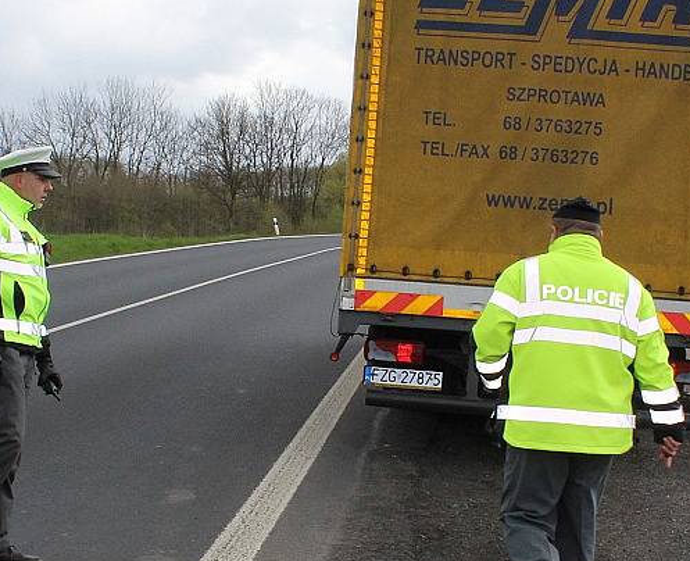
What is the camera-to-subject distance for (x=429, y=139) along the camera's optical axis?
7823mm

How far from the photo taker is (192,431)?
349 inches

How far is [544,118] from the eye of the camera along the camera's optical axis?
25.3 feet

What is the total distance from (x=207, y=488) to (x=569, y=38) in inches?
145

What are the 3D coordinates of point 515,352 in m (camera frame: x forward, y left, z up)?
(4.60, -0.67, -0.28)

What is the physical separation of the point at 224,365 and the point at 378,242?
484cm

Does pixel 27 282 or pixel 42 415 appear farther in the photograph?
pixel 42 415

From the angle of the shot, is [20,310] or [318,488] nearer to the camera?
[20,310]

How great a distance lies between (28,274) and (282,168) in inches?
2477

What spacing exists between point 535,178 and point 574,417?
351cm

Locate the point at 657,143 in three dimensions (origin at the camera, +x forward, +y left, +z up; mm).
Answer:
(7639, -2048, 896)

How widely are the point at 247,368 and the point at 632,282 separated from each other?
312 inches

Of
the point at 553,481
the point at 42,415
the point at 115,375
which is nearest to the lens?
the point at 553,481

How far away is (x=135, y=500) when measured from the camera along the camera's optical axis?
6.73 m

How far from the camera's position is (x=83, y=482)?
23.4 ft

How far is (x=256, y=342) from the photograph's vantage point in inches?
570

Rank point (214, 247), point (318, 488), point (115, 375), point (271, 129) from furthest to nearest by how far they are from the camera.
point (271, 129) > point (214, 247) > point (115, 375) > point (318, 488)

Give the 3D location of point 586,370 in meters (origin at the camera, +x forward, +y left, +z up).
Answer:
(4.52, -0.93, -0.35)

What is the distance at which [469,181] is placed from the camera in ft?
25.6

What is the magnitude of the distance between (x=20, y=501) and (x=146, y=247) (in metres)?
29.5

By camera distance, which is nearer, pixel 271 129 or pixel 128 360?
pixel 128 360

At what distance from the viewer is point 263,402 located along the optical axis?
33.7 ft

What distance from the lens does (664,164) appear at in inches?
301
